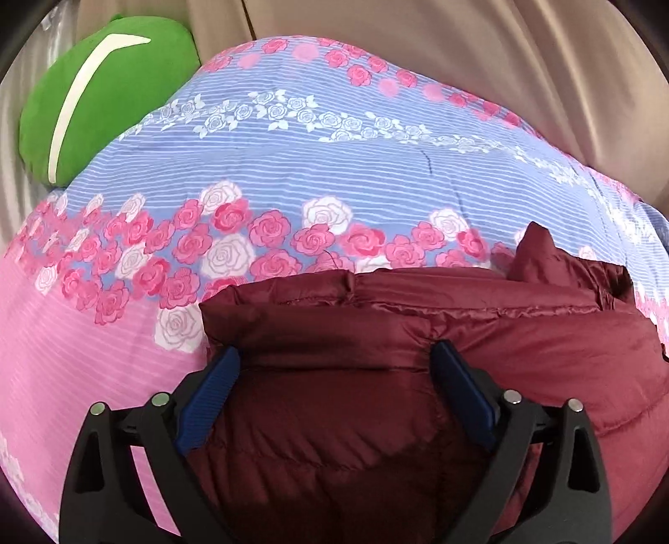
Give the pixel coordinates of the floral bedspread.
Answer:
(292, 167)

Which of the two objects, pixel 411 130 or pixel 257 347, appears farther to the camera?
pixel 411 130

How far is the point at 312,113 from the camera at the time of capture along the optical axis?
0.254m

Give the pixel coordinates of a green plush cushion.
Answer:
[96,96]

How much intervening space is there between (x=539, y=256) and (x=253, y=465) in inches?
7.90

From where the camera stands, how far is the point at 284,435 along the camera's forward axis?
8.5 centimetres

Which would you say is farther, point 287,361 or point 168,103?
point 168,103

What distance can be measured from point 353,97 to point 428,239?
0.218 meters

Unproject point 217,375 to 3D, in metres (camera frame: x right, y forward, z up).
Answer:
(-0.046, 0.087, -0.041)

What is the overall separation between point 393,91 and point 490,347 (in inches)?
13.33

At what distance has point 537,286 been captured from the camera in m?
0.114

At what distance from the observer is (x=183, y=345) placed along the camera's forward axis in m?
0.122

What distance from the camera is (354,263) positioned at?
0.169 metres

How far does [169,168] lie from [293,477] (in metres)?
0.275

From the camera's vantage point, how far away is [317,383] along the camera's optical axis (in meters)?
0.098

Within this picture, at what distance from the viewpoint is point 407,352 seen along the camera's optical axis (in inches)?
4.04

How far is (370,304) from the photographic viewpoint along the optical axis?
0.365ft

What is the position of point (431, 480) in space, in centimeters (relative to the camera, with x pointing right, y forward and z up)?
(3.9, 7.3, -8.4)

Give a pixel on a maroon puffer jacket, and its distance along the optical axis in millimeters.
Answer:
(418,376), 100 millimeters

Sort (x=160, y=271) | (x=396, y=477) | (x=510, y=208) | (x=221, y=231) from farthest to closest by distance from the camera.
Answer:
(x=510, y=208)
(x=221, y=231)
(x=160, y=271)
(x=396, y=477)
